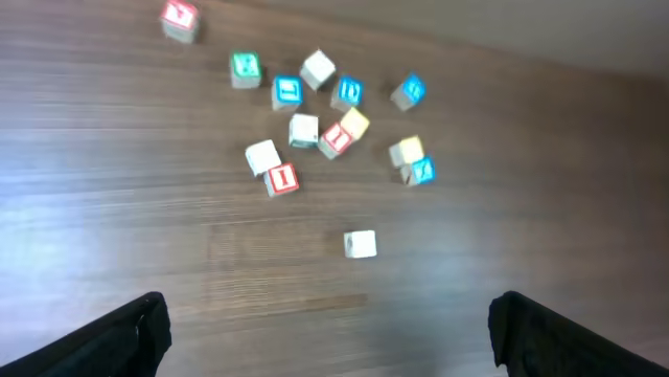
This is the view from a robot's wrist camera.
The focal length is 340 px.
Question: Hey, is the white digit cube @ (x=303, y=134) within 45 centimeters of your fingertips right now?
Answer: yes

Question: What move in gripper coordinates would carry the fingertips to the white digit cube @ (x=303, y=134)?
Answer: 3.9 centimeters to the left, 4.8 centimeters down and 32.5 centimeters forward

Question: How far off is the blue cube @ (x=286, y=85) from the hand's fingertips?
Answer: roughly 35.9 centimeters

